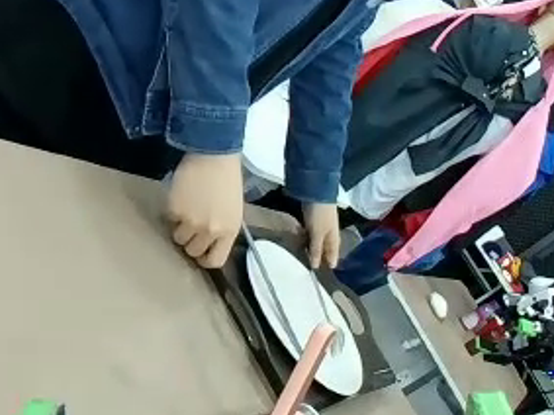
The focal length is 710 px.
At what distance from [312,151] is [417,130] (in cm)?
96.9

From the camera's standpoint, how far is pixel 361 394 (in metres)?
0.992

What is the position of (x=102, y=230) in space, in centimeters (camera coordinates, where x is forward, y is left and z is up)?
(73.0, 18.2, -2.3)

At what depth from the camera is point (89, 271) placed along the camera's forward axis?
0.662m

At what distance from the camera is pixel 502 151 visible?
6.591ft

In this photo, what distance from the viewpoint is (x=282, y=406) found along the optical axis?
2.059ft

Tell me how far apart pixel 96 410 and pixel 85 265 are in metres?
0.164

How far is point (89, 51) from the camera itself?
0.836 m

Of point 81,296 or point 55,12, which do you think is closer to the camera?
point 81,296

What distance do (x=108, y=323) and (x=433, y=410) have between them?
1650 millimetres

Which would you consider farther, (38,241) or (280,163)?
(280,163)

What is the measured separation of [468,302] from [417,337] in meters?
0.760

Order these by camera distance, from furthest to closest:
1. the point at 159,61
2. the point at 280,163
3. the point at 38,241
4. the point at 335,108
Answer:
the point at 280,163 → the point at 335,108 → the point at 159,61 → the point at 38,241

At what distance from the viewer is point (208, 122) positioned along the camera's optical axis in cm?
75.7

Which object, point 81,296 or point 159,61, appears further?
point 159,61

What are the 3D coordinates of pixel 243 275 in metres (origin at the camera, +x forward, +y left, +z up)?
(0.914, 0.043, -0.087)

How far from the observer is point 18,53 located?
0.826m

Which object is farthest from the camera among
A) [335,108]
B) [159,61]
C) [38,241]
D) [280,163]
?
[280,163]

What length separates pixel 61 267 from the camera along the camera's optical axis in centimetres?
62.8

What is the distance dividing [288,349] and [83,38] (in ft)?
1.507

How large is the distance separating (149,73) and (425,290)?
169.7 centimetres

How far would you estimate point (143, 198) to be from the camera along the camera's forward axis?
849 millimetres

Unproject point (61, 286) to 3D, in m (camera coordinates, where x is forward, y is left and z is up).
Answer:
(0.612, 0.192, -0.071)
